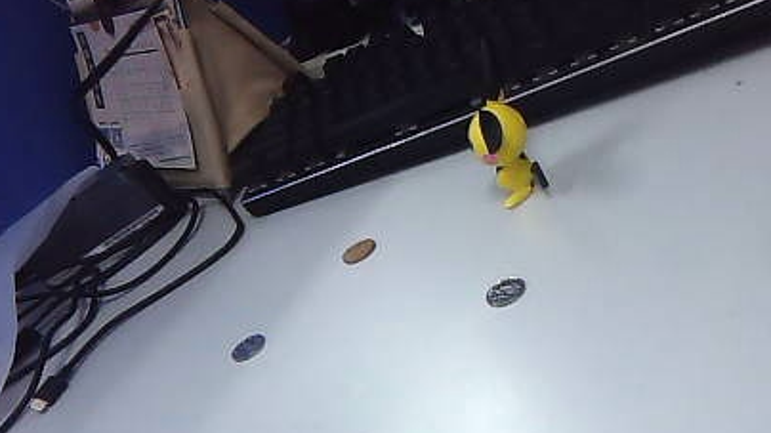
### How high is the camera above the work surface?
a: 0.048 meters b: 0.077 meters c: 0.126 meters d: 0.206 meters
d

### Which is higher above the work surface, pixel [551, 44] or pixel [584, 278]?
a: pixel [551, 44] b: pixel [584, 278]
a

